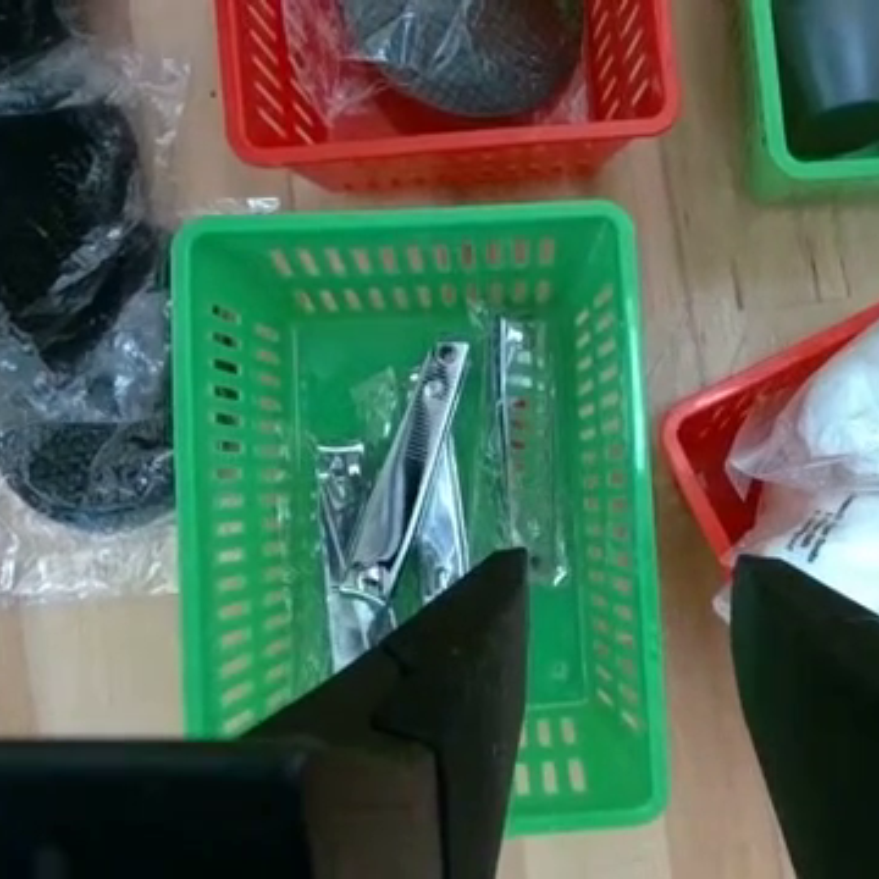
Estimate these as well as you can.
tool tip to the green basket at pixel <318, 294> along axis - 13.2 cm
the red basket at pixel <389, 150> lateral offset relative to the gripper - 5.1 cm left
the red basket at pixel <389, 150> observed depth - 19.5 cm
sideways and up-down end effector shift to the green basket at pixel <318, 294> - 7.8 cm left; 1.6 cm up
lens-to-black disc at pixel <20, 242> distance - 22.9 cm
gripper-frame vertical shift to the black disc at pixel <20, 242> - 3.0 cm up
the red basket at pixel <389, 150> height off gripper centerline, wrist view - 5.5 cm up
